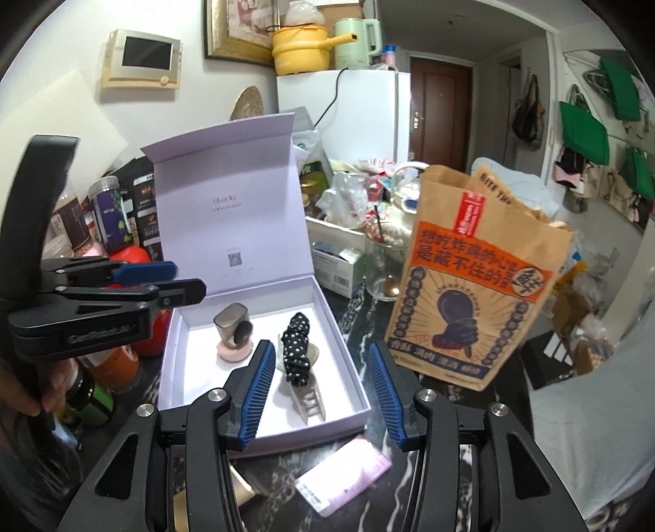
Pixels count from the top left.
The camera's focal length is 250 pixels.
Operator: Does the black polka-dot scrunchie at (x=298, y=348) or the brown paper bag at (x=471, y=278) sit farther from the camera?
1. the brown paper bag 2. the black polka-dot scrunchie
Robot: 2. the black polka-dot scrunchie
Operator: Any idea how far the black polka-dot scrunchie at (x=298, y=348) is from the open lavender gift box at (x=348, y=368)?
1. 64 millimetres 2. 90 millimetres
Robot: 1. 64 millimetres
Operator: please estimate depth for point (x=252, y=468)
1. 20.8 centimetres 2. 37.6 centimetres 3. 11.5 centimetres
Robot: 1. 20.8 centimetres
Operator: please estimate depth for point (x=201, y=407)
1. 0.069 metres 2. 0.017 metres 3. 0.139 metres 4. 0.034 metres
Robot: 1. 0.069 metres
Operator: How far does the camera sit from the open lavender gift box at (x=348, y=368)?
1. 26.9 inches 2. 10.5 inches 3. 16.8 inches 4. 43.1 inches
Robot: 2. 10.5 inches
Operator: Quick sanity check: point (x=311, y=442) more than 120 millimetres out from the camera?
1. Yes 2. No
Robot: 1. Yes
